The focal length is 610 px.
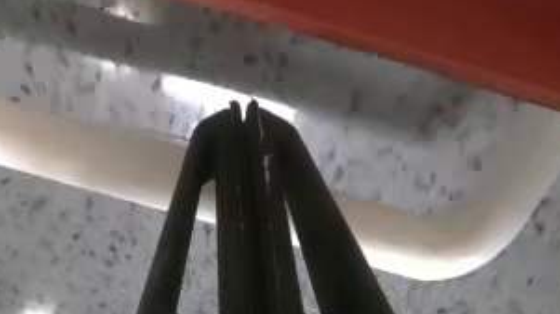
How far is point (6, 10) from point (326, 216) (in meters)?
0.10

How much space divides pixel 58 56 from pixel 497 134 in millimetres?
114

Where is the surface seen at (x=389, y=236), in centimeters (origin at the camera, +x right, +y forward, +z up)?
(2.8, 16.2, -2.1)

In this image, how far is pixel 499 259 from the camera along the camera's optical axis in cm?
18.3

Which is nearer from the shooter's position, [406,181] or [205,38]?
[205,38]

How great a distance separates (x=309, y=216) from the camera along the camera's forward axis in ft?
0.33

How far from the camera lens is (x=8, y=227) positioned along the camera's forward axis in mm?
174

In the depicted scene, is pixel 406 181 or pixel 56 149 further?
pixel 406 181

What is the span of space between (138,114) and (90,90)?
0.01 metres

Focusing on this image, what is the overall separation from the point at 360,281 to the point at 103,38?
94 millimetres

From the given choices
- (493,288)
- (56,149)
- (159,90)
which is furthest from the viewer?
(493,288)

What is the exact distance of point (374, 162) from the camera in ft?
0.55

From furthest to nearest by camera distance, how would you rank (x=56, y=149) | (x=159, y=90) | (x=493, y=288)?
(x=493, y=288)
(x=159, y=90)
(x=56, y=149)

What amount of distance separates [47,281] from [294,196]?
0.12m

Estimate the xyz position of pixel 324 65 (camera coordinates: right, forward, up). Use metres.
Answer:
(0.010, 0.152, 0.022)

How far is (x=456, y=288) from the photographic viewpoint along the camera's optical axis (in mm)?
188

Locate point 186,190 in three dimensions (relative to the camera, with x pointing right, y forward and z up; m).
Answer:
(-0.017, 0.105, -0.006)

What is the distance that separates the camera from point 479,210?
0.17 m

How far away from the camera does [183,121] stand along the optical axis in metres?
0.16

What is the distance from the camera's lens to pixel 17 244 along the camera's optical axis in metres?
0.18

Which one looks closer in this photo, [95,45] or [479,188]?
[95,45]

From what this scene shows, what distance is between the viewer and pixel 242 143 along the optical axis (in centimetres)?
11.5

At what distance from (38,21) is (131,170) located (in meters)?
0.05
